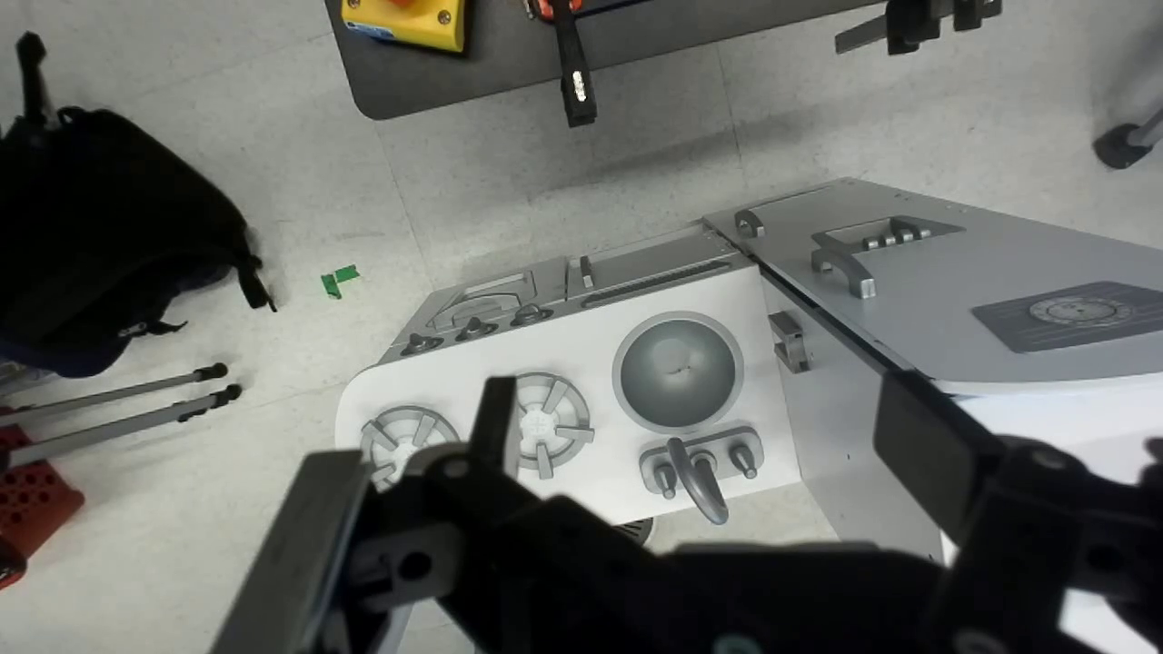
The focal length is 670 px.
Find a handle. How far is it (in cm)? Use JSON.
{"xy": [785, 328], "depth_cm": 71.0}
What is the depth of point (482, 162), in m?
1.218
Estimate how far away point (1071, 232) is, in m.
0.618
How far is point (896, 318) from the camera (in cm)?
53.5
